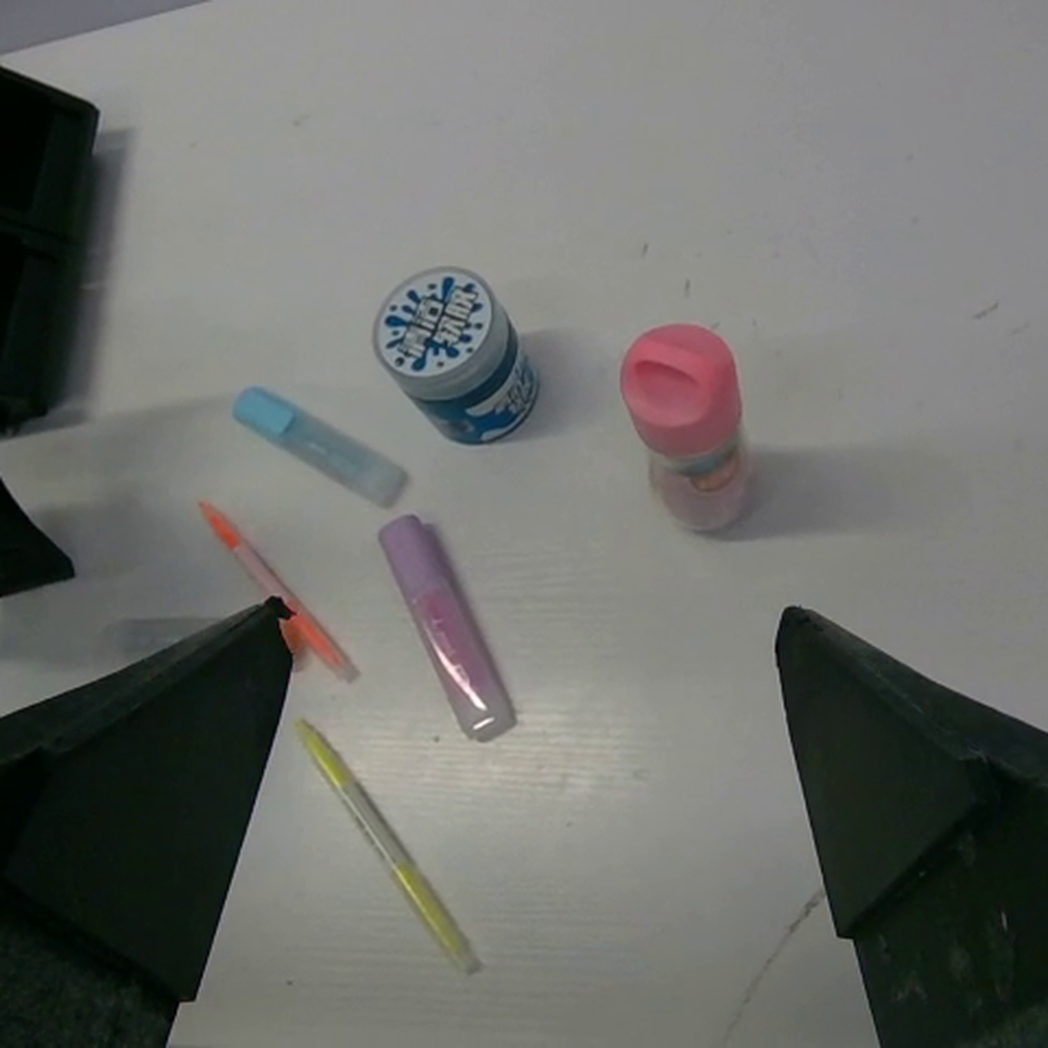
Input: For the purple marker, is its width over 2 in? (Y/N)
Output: N
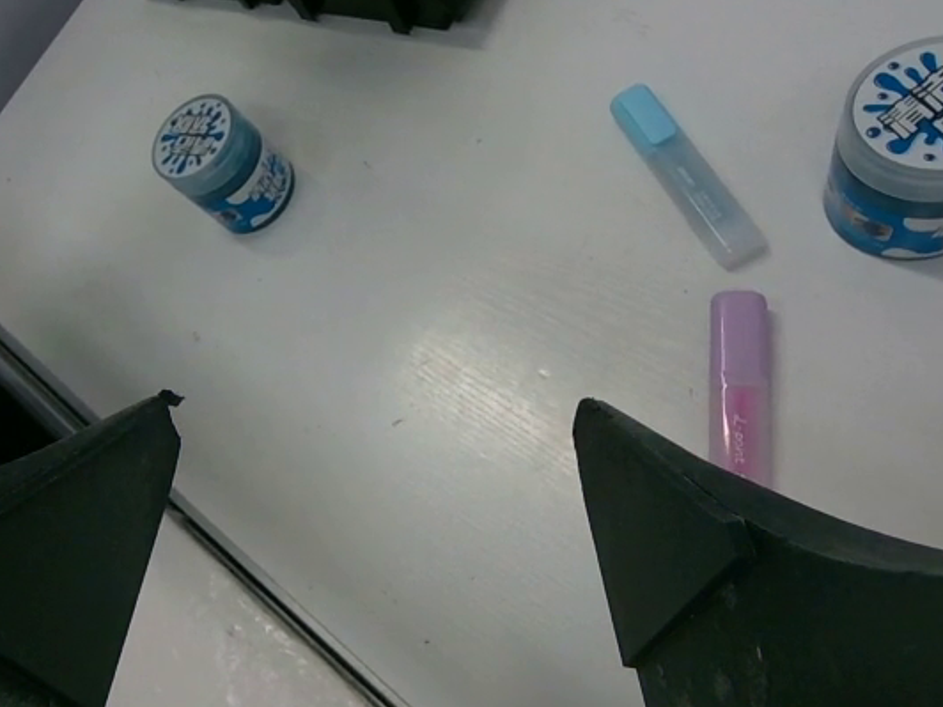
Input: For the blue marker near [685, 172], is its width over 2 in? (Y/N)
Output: N
